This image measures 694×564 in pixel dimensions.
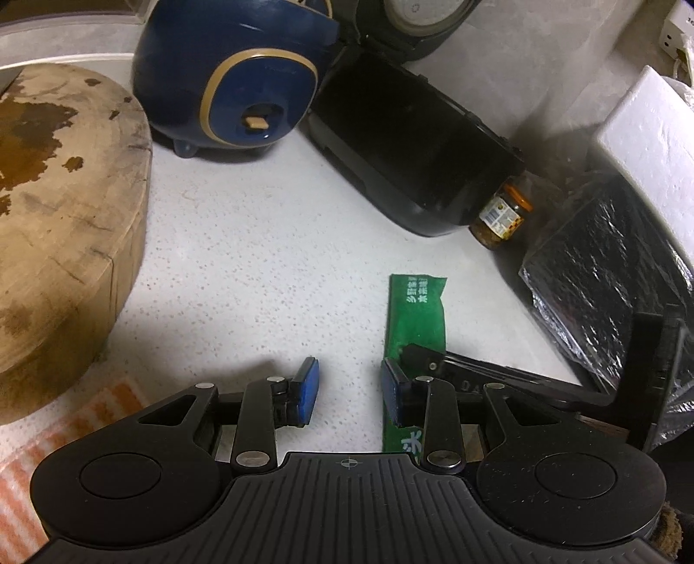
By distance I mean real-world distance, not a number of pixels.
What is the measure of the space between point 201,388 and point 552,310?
0.500 metres

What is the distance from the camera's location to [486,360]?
0.325m

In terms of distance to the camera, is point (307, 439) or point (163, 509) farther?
point (307, 439)

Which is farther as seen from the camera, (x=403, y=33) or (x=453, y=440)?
(x=403, y=33)

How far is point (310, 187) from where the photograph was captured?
36.4cm

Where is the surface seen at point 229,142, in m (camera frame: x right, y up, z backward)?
(-0.112, 0.135, -0.269)

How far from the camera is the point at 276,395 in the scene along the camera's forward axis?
0.097 m

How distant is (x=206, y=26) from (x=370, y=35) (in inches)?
12.67

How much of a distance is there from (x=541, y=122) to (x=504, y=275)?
0.315m

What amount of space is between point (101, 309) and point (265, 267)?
0.138m

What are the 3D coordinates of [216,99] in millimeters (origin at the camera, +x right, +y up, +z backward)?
(-110, 156, -221)

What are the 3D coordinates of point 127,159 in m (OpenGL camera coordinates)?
(-0.150, 0.086, -0.169)

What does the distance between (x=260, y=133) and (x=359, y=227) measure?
15.1 cm

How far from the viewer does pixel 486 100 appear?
0.524 m

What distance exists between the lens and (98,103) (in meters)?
0.183

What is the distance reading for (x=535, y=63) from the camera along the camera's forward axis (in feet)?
1.427

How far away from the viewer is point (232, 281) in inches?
8.84

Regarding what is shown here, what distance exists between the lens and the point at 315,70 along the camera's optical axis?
0.849ft

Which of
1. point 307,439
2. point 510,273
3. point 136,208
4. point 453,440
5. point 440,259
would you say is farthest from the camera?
point 510,273

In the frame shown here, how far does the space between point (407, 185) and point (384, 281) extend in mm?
131

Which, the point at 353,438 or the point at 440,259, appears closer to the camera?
the point at 353,438

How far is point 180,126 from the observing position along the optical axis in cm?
24.1

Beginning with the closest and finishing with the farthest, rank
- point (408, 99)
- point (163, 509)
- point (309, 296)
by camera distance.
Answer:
1. point (163, 509)
2. point (309, 296)
3. point (408, 99)
